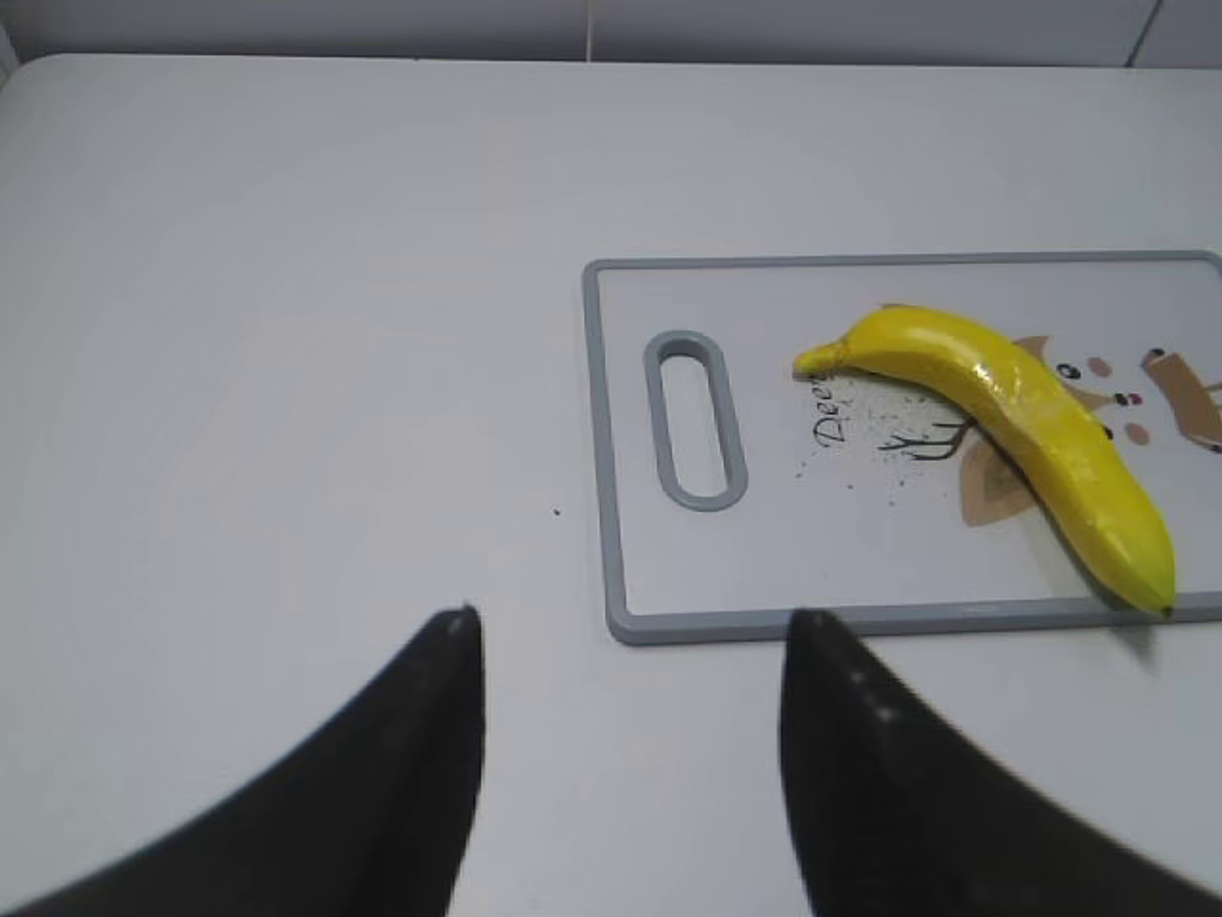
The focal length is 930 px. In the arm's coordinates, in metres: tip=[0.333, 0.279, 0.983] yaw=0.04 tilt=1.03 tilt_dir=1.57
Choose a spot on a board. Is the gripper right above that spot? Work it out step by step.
Board: pixel (631, 480)
Going straight down, the gripper lands: below the image
Gap right in the image ≈ 0.017 m
Gap up in the image ≈ 0.192 m
Image right, in the arm's axes = (cos(yaw), sin(yaw)) = (cos(0.04), sin(0.04)) = (0.999, 0.040)
Image up, in the arm's axes = (-sin(yaw), cos(yaw)) = (-0.040, 0.999)
Move = gap right * image right + gap up * image up = 0.017 * (0.999, 0.040) + 0.192 * (-0.040, 0.999) = (0.009, 0.192) m
Goal = tip + move = (0.333, 0.279) + (0.009, 0.192) = (0.342, 0.471) m
Length of the move = sqrt(0.009^2 + 0.192^2) = 0.192 m
Lined up (within 0.02 m)? 0.192 >= 0.02, so no
